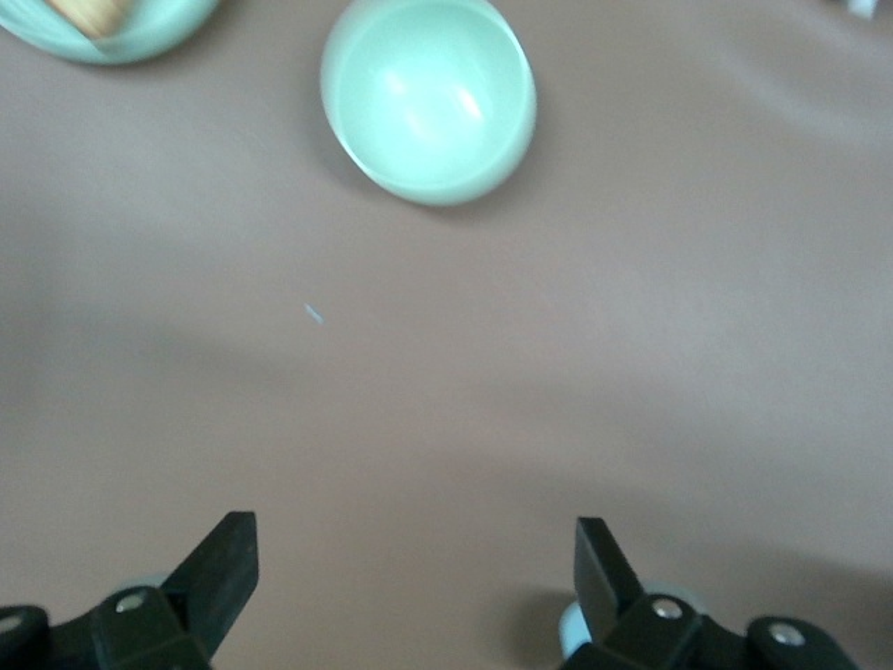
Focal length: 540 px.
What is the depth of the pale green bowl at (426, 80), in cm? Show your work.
Actual size ≈ 13.9 cm
Edge pixels: (324, 102), (535, 102)
Size in the image = 535 - 324 = 211 px
Distance from the camera = focal length · actual size / size in the image = 540 · 13.9 / 211 = 35.6 cm
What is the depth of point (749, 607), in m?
0.463
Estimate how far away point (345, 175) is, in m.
0.411
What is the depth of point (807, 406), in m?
0.448
